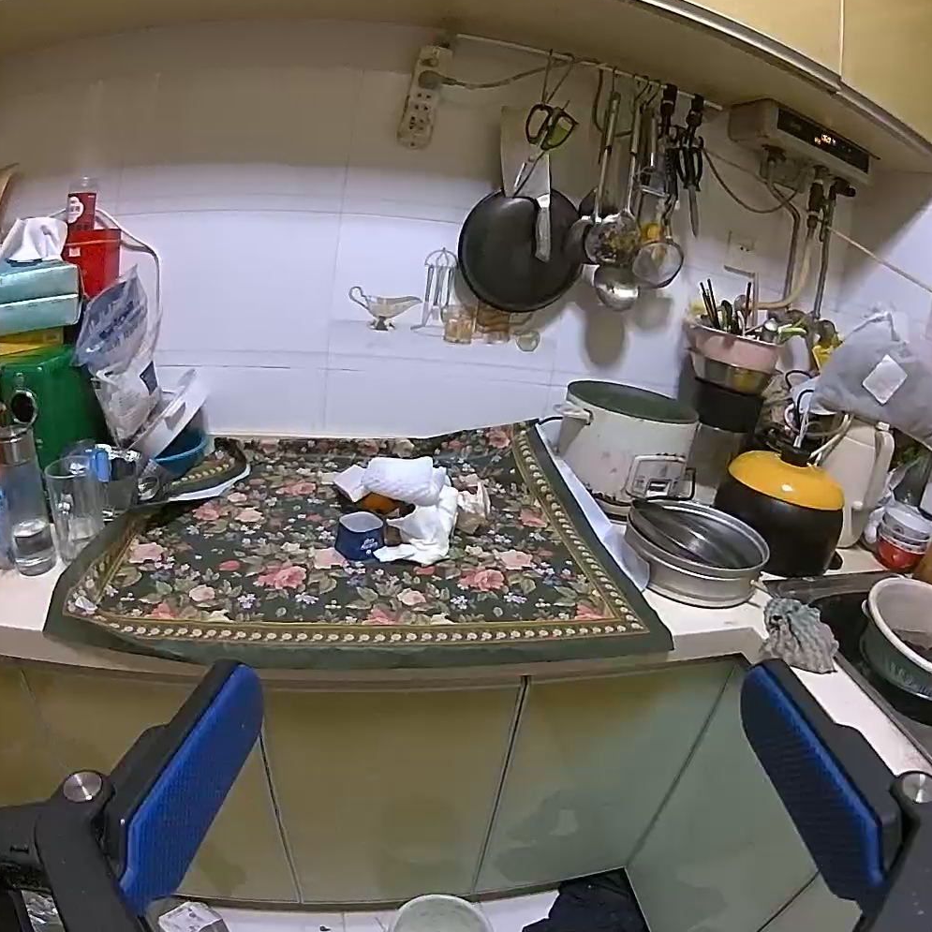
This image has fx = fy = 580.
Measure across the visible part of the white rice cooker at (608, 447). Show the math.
Actual size ≈ 22.8 cm
Opposite edges: (557, 442), (686, 457)
Size in the image = √((686 − 557)² + (457 − 442)²) = 130 px
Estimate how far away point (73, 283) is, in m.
0.651
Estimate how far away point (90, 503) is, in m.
0.603
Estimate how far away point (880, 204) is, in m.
0.992
